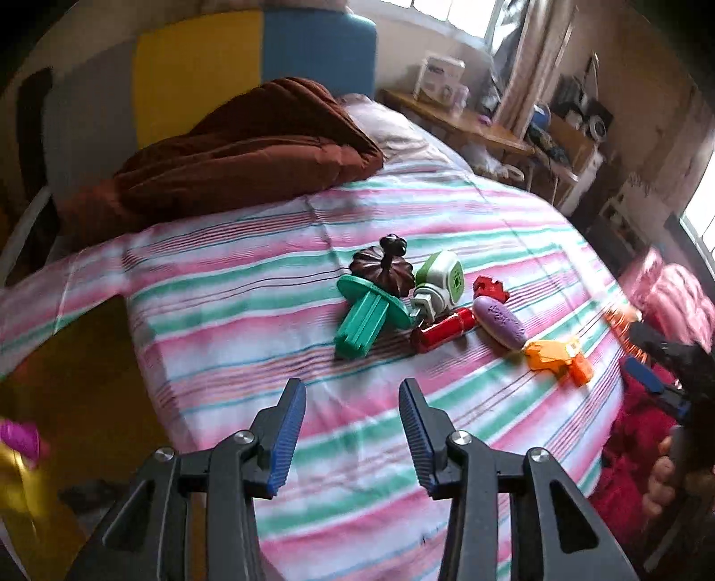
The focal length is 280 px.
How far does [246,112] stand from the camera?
37.6 cm

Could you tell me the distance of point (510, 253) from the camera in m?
0.37

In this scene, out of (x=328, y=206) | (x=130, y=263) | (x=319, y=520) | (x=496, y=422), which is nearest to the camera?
(x=319, y=520)

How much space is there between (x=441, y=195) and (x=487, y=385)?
0.32 metres

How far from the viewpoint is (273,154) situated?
0.29 meters

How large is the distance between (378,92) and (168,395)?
129.7 cm

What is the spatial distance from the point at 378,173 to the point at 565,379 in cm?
42.1

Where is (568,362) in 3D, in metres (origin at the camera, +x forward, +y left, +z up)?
(0.239, -0.248, -0.058)

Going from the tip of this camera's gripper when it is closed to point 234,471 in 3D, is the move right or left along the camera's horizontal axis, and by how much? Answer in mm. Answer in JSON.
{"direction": "left", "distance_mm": 31}

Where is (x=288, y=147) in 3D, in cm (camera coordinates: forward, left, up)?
(30.1, 8.2, 21.1)

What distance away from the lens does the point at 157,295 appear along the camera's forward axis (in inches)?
8.91

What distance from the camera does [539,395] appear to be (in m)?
0.24

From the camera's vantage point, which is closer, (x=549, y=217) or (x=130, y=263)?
(x=130, y=263)

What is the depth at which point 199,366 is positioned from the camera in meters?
0.20

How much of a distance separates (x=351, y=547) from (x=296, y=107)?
550 millimetres

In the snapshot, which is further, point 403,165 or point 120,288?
point 403,165

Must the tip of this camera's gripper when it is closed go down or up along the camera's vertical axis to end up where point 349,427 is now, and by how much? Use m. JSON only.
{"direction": "down", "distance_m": 0.054}

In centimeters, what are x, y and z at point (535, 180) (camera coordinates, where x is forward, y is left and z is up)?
(143.2, -127.4, 91.1)

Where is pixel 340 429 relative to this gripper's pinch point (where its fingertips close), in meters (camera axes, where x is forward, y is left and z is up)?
(0.065, 0.008, -0.055)

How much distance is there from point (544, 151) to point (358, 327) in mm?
1736

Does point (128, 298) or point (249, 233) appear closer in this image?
point (128, 298)

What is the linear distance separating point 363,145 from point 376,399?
12.90 inches

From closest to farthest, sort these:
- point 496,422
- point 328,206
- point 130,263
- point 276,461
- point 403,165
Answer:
1. point 276,461
2. point 496,422
3. point 130,263
4. point 328,206
5. point 403,165

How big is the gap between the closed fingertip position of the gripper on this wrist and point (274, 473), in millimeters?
67

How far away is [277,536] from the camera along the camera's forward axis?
13.8cm

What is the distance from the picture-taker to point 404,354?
244 mm

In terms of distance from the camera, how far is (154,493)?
0.153 feet
